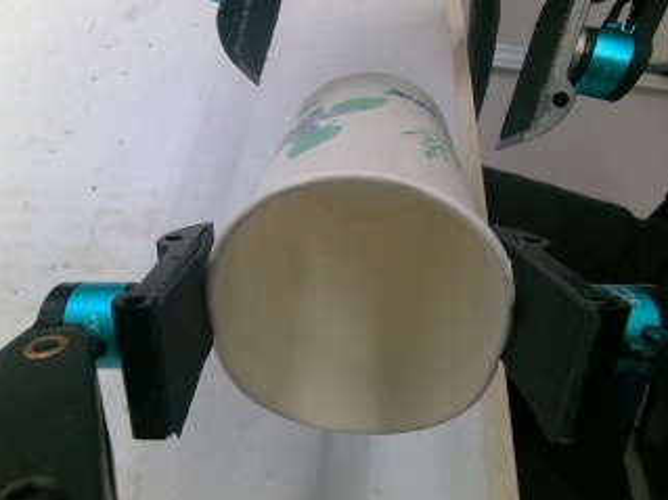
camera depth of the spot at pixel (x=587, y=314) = 6.4 centimetres.
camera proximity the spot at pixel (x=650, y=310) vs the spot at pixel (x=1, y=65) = The spot at pixel (x=650, y=310).
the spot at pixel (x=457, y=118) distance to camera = 27.2 centimetres.
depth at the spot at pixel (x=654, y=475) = 6.5 centimetres.
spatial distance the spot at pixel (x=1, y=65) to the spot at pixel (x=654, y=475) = 35.9 centimetres.
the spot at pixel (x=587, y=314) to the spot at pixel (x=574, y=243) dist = 32.7 centimetres.
